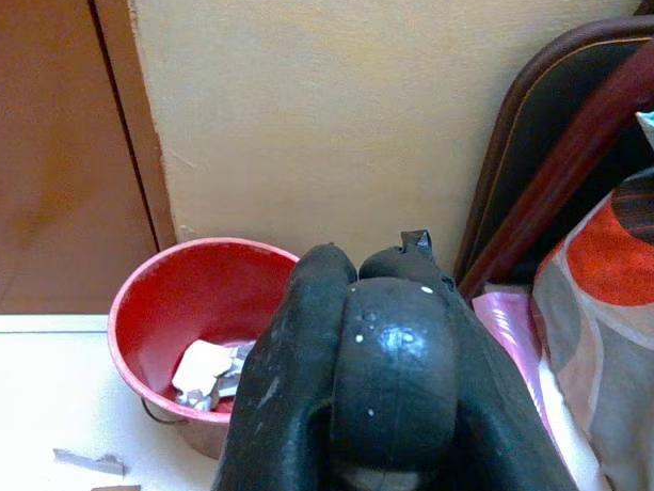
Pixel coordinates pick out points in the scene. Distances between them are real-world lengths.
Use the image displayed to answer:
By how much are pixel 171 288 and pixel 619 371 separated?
588mm

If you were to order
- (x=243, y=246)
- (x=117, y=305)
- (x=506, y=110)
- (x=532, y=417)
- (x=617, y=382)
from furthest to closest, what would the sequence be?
(x=243, y=246), (x=117, y=305), (x=506, y=110), (x=617, y=382), (x=532, y=417)

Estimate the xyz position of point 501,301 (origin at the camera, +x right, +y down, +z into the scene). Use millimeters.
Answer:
(232, 74, 573)

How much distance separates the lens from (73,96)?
50.3cm

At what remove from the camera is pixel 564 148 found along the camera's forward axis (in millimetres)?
446

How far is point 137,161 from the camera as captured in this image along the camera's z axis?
23.15 inches

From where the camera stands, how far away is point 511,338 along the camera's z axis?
0.538 metres

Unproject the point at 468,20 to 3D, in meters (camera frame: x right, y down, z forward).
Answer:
(0.150, -0.237, 0.450)

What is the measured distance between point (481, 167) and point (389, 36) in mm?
236

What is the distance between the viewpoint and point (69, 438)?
2.374ft

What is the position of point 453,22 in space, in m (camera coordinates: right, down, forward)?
(0.134, -0.235, 0.450)

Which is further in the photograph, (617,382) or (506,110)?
(506,110)

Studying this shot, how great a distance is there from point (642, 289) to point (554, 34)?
28.3cm

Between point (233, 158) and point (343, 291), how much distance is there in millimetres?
536

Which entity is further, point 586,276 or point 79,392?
point 79,392

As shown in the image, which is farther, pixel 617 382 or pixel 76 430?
pixel 76 430

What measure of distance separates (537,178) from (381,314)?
496 millimetres

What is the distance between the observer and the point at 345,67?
1.583 feet

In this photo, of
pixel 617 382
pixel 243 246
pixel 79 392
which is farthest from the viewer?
pixel 79 392

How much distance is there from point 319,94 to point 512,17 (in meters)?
0.221

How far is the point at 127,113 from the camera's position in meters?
0.521

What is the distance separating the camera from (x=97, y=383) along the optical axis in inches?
30.78

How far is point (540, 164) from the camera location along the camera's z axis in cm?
52.1
